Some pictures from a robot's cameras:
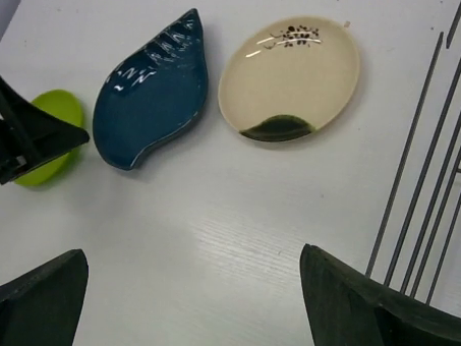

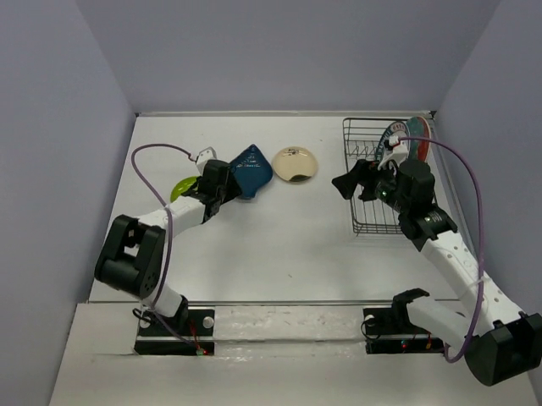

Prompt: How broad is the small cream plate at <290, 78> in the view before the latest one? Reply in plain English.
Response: Probably around 15.2 cm.

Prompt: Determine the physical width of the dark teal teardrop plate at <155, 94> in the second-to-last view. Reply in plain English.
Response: Best guess: 17.0 cm.

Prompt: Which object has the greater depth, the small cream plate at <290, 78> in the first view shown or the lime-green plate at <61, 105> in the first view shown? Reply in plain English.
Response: The lime-green plate.

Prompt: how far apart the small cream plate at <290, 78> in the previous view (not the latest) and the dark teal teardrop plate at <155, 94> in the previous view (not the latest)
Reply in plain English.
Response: Roughly 16.7 cm.

